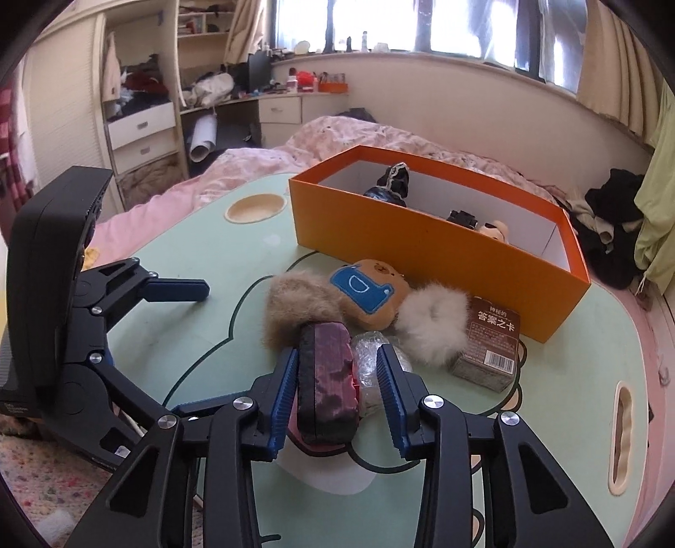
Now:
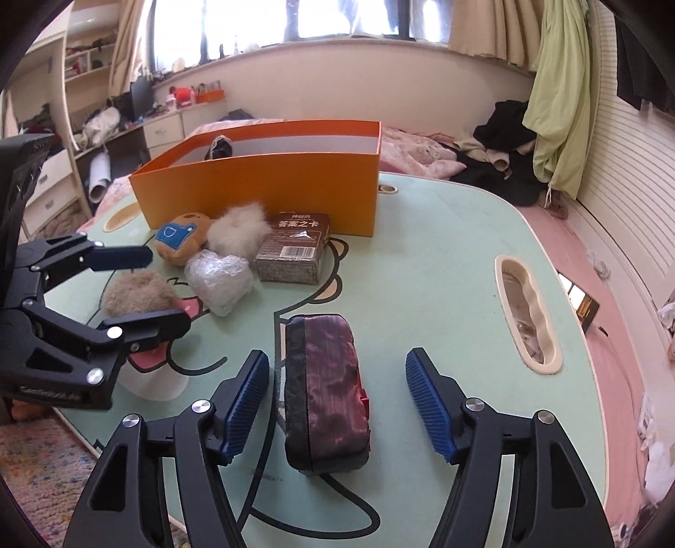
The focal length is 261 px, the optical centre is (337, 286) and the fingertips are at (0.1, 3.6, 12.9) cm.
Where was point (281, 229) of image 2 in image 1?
[481, 323]
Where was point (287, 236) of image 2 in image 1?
[489, 336]
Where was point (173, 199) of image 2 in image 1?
[345, 229]
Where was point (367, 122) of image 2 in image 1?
[551, 206]
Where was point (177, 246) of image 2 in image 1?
[370, 310]
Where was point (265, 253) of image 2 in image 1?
[470, 354]
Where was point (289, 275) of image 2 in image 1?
[482, 379]
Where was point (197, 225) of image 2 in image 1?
[394, 288]
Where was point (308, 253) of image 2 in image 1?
[509, 367]
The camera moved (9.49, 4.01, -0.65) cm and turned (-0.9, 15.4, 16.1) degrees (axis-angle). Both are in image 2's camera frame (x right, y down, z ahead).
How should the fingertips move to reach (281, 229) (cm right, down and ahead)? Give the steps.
Match in image 1: (481, 323)
Lens distortion: too large to triangulate
Depth ≈ 17.3 cm
Right of the camera ≈ -3.8 cm
Down from the camera ≈ -4.0 cm
From the fingertips = (right, down, depth) - fingertips = (-3.8, -4.0, 17.3) - (0.1, 3.6, 12.9) = (-3.9, -7.6, 4.4) cm
Between the fingers? no
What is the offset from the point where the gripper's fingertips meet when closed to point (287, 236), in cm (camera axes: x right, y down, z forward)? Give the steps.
Match in image 1: (489, 336)
Lens distortion: too large to triangulate
Depth ≈ 16.7 cm
Right of the camera = (x - centre x) × depth / focal length = (287 - 337) × 16.7 / 261 = -3.2 cm
Down from the camera = (y - centre y) × depth / focal length = (236 - 286) × 16.7 / 261 = -3.2 cm
From the fingertips = (right, down, depth) - fingertips = (-3.2, -3.2, 16.7) - (0.1, 3.6, 12.9) = (-3.3, -6.8, 3.8) cm
Between the fingers? no
